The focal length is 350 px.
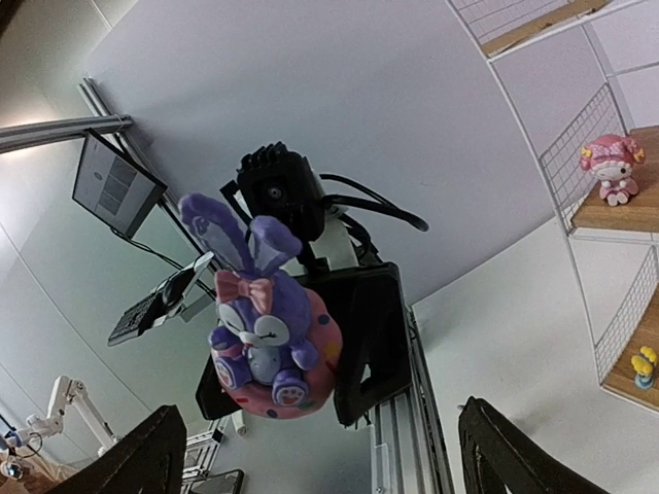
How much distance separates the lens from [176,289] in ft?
2.21

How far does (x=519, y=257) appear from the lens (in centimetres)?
66.6

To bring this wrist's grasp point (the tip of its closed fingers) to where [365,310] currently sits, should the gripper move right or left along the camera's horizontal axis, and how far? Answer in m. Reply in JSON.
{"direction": "right", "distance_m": 0.023}

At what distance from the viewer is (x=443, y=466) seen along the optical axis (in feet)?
1.30

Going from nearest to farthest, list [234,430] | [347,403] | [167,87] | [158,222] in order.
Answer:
[347,403], [167,87], [234,430], [158,222]

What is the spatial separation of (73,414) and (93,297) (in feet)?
3.86

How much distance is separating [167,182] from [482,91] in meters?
0.72

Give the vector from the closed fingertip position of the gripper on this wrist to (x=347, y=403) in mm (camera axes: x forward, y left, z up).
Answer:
(51, -12, -16)

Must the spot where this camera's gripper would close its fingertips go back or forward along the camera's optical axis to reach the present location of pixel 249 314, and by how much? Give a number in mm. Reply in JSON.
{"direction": "forward", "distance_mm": 30}

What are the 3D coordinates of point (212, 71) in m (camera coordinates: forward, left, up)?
(0.661, 0.231, 0.371)

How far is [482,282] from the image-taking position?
0.69 metres

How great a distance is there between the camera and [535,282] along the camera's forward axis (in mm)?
574

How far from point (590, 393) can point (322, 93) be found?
26.98 inches

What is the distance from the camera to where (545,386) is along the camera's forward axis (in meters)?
0.39

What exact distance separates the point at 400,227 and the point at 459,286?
0.608ft

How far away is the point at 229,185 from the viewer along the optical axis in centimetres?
49.4

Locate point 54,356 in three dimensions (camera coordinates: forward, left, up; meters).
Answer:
(1.504, 1.480, -0.603)

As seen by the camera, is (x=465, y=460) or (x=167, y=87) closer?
(x=465, y=460)

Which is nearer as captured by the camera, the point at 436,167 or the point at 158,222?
the point at 436,167

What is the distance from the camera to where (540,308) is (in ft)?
1.70

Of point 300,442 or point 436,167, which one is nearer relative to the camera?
point 300,442

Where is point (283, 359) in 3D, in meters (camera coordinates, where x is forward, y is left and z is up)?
(0.140, 0.016, -0.046)

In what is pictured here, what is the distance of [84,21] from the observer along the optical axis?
90.4cm

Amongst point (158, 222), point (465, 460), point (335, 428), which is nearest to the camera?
point (465, 460)

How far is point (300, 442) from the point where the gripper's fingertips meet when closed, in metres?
0.61

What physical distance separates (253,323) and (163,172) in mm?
738

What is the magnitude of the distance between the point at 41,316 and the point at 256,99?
5.412ft
